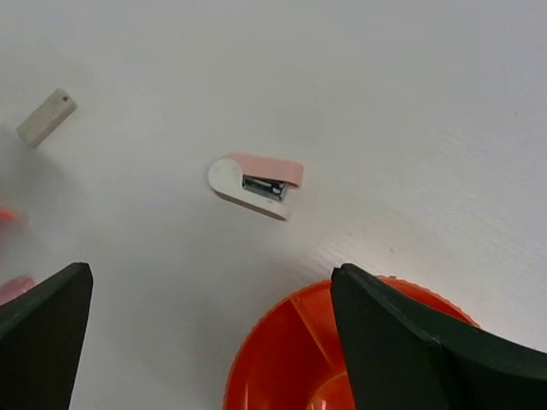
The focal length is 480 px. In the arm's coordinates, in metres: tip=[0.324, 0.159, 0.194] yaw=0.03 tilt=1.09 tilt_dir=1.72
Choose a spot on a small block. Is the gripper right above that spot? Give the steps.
Small block: pixel (53, 112)
Going straight down, the gripper lands at: (277, 292)
Offset right in the picture ≈ -0.186 m
Offset up in the picture ≈ 0.156 m
Picture right, in the arm's axes = (cos(yaw), sin(yaw)) = (cos(0.03), sin(0.03)) = (1.000, 0.030)
Picture up, in the arm's axes = (-sin(yaw), cos(yaw)) = (-0.030, 1.000)
Move = offset right × picture right + offset up × picture up = -0.186 × (1.000, 0.030) + 0.156 × (-0.030, 1.000) = (-0.191, 0.150) m
Target = tip + move = (0.324, 0.159) + (-0.191, 0.150) = (0.133, 0.309) m
Length of the move = √((-0.191)² + 0.150²) = 0.243 m
Lined up (within 0.02 m)? 0.243 ≥ 0.02, so no
